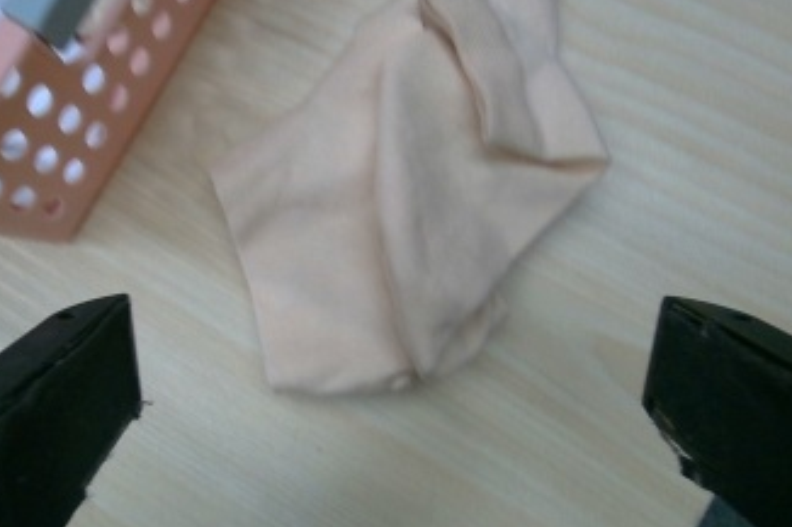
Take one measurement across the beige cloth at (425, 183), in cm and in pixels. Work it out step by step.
Real size ≈ 13.6 cm
Opposite edges: (236, 244), (592, 131)
Size in the image = √((592 − 236)² + (244 − 131)²) = 374 px
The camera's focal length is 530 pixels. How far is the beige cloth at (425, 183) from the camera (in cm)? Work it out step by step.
Depth = focal length × real size ÷ size in the image = 530 × 13.6 ÷ 374 = 19.3 cm
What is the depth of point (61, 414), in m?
0.069
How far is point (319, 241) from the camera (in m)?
0.196
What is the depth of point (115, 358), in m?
0.083
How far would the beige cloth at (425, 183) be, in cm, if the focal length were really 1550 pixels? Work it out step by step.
Depth = focal length × real size ÷ size in the image = 1550 × 13.6 ÷ 374 = 56.4 cm
